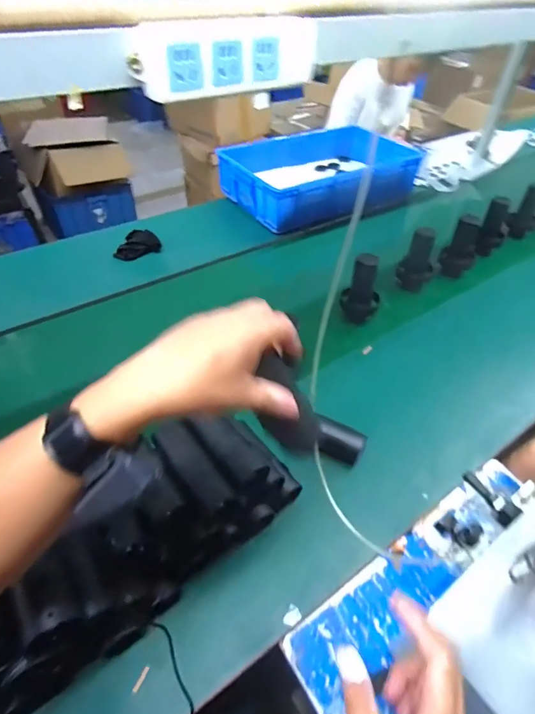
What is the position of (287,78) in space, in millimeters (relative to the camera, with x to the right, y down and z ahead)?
(22, -286, 419)

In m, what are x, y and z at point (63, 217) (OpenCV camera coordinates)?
(-1.218, -0.835, 2.464)

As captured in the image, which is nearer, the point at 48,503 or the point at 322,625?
the point at 48,503

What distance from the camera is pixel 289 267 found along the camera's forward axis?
3.951ft

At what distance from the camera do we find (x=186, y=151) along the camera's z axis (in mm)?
2567

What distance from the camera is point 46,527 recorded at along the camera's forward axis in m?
0.318

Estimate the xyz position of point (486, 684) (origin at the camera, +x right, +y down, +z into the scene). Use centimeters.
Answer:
(22.0, 32.9, 38.9)

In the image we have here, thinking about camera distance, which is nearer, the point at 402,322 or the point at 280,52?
the point at 280,52

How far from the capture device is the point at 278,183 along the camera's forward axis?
1.534 meters

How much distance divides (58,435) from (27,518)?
78mm

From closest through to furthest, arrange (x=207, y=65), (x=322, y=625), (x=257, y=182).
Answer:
(x=207, y=65), (x=322, y=625), (x=257, y=182)

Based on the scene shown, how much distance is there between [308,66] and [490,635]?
63.3cm

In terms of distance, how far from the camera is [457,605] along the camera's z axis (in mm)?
442

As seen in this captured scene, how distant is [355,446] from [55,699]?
53.4 centimetres

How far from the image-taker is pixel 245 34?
14.48 inches

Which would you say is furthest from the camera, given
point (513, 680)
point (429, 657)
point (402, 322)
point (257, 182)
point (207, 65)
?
point (257, 182)

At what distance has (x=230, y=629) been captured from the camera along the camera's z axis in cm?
59.6

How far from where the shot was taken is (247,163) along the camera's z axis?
57.23 inches

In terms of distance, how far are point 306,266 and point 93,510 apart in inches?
39.77

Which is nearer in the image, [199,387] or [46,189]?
[199,387]

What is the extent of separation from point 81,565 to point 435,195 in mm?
1717

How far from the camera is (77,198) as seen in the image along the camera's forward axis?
2369 mm

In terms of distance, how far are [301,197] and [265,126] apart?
1.544 m
